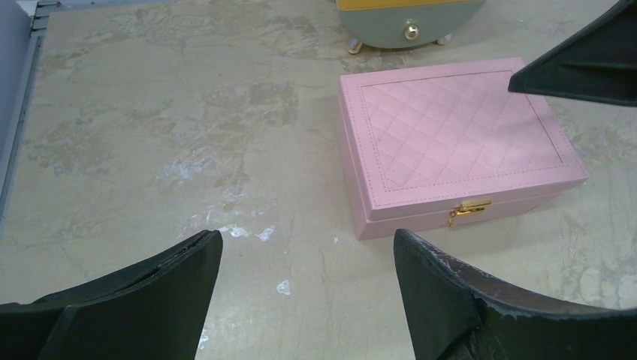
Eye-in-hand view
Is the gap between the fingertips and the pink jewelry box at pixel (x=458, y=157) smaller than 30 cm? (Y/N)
Y

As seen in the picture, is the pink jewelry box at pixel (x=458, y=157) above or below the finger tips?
above

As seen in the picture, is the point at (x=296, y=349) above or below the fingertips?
below

